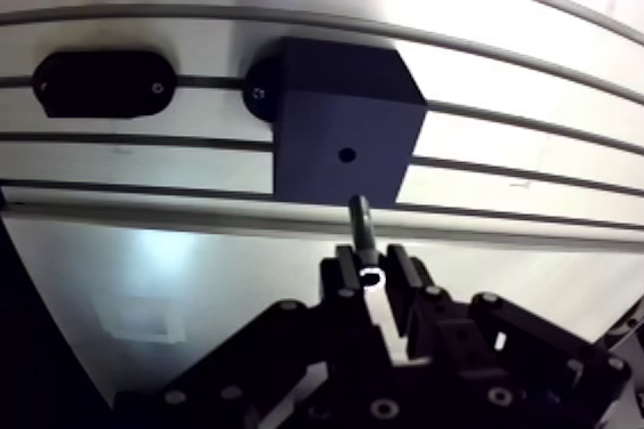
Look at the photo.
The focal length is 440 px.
**Question:** 4 centimetres: is the dark blue block wider than that? Write 1 for yes and 0 for no.
**Answer:** 1

**Question:** The dark blue block — depth (cm)? No need to be exact. Say it as you would aloud.
**Answer:** Twenty-one centimetres

